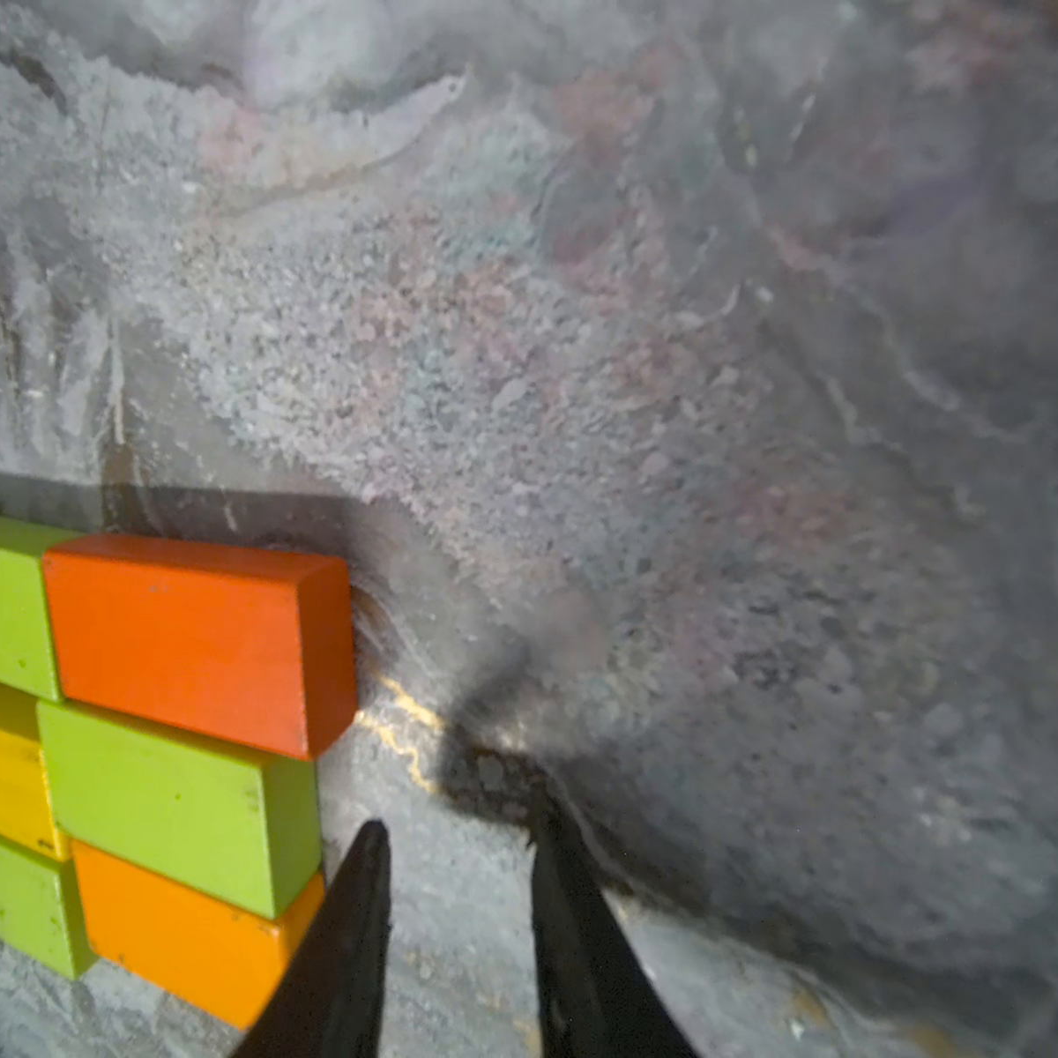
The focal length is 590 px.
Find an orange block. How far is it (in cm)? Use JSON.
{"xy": [201, 637], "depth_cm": 9.7}
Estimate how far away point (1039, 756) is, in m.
0.071
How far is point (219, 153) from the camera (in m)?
0.097
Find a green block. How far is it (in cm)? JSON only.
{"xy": [195, 806], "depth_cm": 10.6}
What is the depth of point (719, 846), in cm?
8.9
